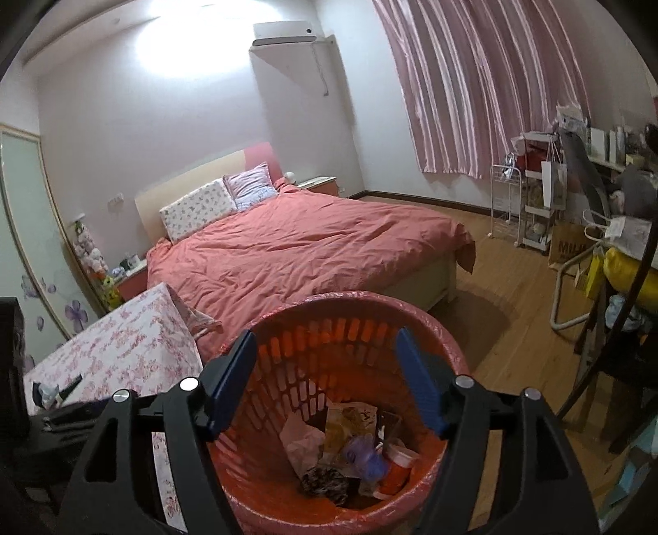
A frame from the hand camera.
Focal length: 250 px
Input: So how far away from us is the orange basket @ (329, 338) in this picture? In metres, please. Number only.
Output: 0.33
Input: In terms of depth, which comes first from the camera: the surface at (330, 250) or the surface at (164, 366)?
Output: surface at (164, 366)
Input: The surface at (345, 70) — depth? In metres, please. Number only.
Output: 2.33
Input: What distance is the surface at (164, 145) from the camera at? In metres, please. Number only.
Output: 1.77
